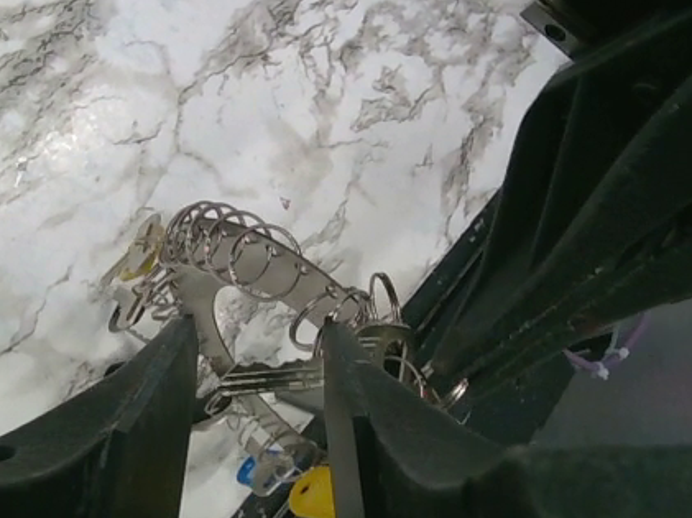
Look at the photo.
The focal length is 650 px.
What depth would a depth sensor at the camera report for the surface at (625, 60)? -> The surface at (625, 60) is at a depth of 14.2 cm.
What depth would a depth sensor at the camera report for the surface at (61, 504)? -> The surface at (61, 504) is at a depth of 5.9 cm.
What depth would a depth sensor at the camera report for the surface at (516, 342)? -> The surface at (516, 342) is at a depth of 15.1 cm.
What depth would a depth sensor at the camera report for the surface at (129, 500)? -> The surface at (129, 500) is at a depth of 8.4 cm.
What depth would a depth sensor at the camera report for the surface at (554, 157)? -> The surface at (554, 157) is at a depth of 16.9 cm.
